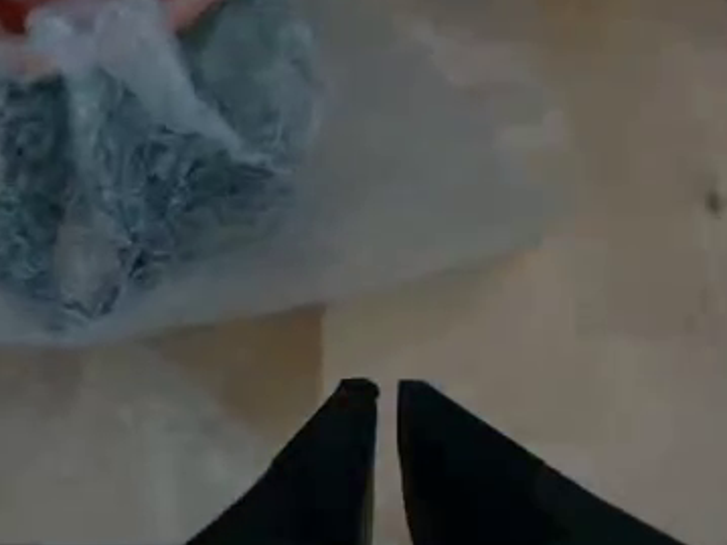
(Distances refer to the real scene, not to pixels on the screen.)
(1) what is distance between the spot at (697, 375) and the spot at (642, 296)
Solution: Approx. 3cm
(2) Find the real distance, not the image one, between the spot at (711, 272) and the spot at (561, 412).
Solution: Approx. 7cm
(3) What depth would a depth sensor at the camera report for the spot at (395, 300)?
Solution: Approx. 23cm
(4) Report the depth value at the spot at (262, 238).
Solution: Approx. 24cm
(5) How far does the spot at (561, 412) lie from the point of view of this shot?
Solution: Approx. 21cm
(6) What's the distance from my viewpoint to the spot at (697, 375)?
Solution: Approx. 21cm
(7) How far away from the viewer does the spot at (711, 272) sit?
Solution: Approx. 23cm
